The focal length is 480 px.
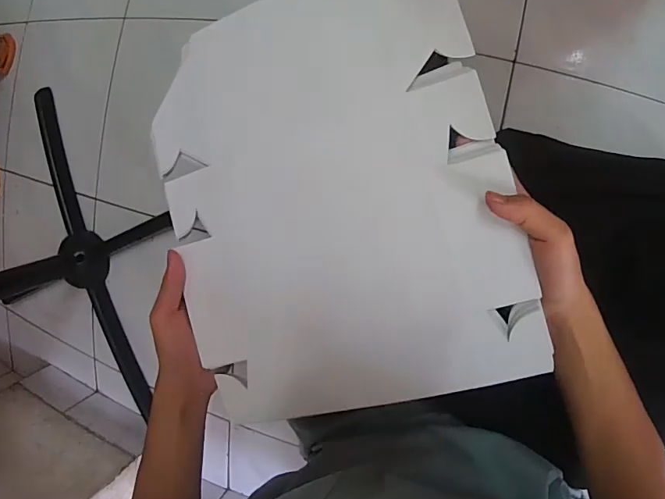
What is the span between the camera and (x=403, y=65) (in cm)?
32.0

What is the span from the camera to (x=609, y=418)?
304 millimetres

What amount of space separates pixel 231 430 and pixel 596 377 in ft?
1.91

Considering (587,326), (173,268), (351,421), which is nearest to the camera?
(587,326)

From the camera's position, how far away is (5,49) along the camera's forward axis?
27.79 inches

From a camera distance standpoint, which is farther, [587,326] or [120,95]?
[120,95]

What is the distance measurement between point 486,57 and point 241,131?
31.7 cm

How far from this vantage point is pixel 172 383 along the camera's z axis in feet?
1.24

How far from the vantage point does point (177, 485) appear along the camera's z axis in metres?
0.38

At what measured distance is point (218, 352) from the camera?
16.10 inches

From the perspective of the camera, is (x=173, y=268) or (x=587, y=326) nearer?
(x=587, y=326)

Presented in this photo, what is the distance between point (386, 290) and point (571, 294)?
13.5cm

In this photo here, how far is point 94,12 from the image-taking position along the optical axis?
0.66 m

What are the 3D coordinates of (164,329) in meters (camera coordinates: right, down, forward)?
(-0.141, 0.067, 0.380)

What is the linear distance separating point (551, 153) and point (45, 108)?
2.562 ft

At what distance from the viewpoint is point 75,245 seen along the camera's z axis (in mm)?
684

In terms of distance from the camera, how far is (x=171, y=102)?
394mm

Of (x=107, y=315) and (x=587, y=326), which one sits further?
(x=107, y=315)

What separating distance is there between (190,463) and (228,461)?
1.278 ft

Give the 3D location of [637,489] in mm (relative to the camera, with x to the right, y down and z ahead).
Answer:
(229, 193, 283)

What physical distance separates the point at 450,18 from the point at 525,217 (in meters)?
0.15

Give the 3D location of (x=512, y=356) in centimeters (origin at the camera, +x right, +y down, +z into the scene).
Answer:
(13.0, 8.0, 32.9)

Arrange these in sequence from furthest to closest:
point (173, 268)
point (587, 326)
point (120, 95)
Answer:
point (120, 95) > point (173, 268) > point (587, 326)
